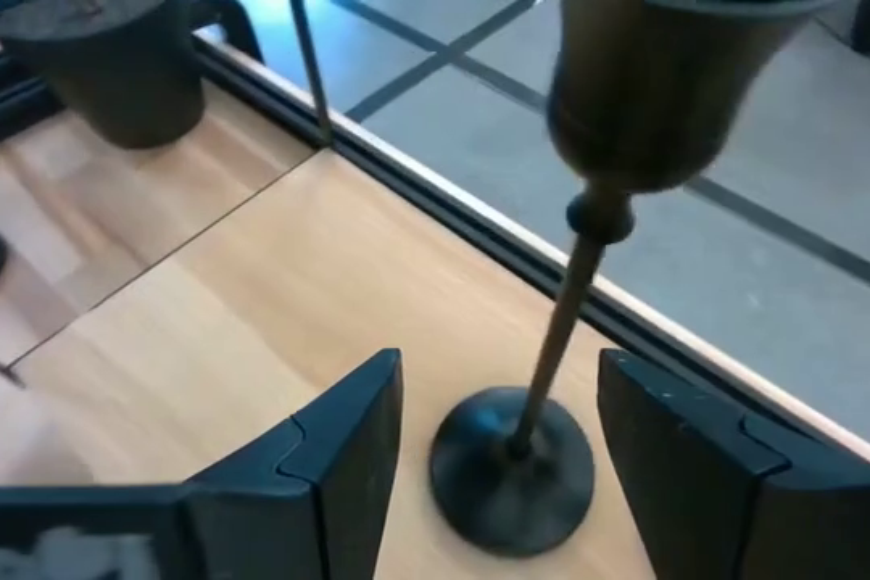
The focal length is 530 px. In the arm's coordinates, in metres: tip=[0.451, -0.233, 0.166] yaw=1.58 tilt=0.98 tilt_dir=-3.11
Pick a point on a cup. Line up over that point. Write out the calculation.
Cup: pixel (667, 81)
Spot straight below the gripper: (497, 514)
Offset right in the image ~ 0.014 m
Offset up in the image ~ 0.003 m
Image right, in the arm's axes = (cos(yaw), sin(yaw)) = (cos(1.58), sin(1.58)) = (-0.009, 1.000)
Image up, in the arm's axes = (-sin(yaw), cos(yaw)) = (-1.000, -0.009)
Move = offset right * image right + offset up * image up = 0.014 * (-0.009, 1.000) + 0.003 * (-1.000, -0.009) = (-0.003, 0.014) m
Target = tip + move = (0.451, -0.233) + (-0.003, 0.014) = (0.448, -0.219) m
Length of the move = sqrt((-0.003)**2 + 0.014**2) = 0.014 m
Lined up before moving (within 0.02 m)? 0.014 < 0.02, so yes
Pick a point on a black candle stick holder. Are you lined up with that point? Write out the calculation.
Black candle stick holder: pixel (511, 468)
Spot straight below the gripper: (497, 514)
Offset right in the image ~ 0.006 m
Offset up in the image ~ 0.016 m
Image right, in the arm's axes = (cos(yaw), sin(yaw)) = (cos(1.58), sin(1.58)) = (-0.009, 1.000)
Image up, in the arm's axes = (-sin(yaw), cos(yaw)) = (-1.000, -0.009)
Move = offset right * image right + offset up * image up = 0.006 * (-0.009, 1.000) + 0.016 * (-1.000, -0.009) = (-0.016, 0.006) m
Target = tip + move = (0.451, -0.233) + (-0.016, 0.006) = (0.435, -0.227) m
Length of the move = sqrt((-0.016)**2 + 0.006**2) = 0.017 m
Lined up (within 0.02 m)? 0.017 < 0.02, so yes
